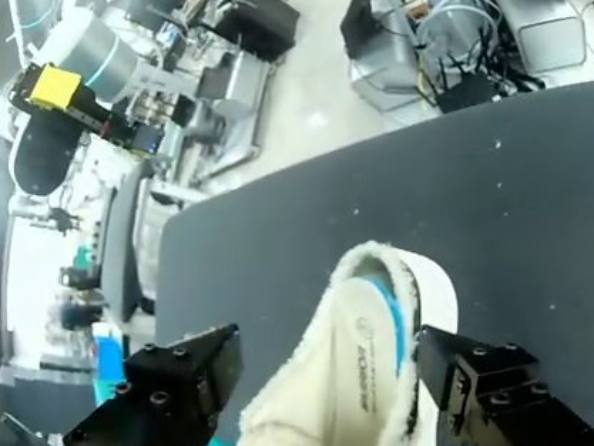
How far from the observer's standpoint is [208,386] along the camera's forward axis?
0.08 m

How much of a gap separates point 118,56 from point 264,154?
1.43m

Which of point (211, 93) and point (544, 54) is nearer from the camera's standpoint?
point (544, 54)

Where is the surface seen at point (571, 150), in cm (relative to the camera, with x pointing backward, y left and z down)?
(-12.4, -16.8, -4.7)

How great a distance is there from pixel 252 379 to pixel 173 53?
7.690ft

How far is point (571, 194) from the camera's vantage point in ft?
0.40

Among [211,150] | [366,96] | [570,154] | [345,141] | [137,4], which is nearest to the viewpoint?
[570,154]

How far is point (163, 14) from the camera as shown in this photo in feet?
5.11

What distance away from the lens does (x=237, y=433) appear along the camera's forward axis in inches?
12.58

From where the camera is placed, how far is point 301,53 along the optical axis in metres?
1.75

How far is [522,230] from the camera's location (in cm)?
14.6

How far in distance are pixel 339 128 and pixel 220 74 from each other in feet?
3.15

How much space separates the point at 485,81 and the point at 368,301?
92.2 cm

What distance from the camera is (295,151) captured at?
154.1 cm

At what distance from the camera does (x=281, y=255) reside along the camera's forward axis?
1.024 feet

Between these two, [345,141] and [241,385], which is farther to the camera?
[345,141]

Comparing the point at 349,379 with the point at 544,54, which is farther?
the point at 544,54

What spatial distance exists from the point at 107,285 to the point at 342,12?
87.30 inches

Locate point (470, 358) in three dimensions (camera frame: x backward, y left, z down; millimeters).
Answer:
(-68, -48, 38)

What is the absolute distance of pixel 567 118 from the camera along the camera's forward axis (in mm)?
127

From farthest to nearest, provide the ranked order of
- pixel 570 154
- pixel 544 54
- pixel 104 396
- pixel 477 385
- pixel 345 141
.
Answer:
pixel 345 141, pixel 544 54, pixel 104 396, pixel 570 154, pixel 477 385

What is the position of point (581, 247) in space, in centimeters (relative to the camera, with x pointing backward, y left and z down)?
(-11.4, -16.1, 1.4)

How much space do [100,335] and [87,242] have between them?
338.8cm
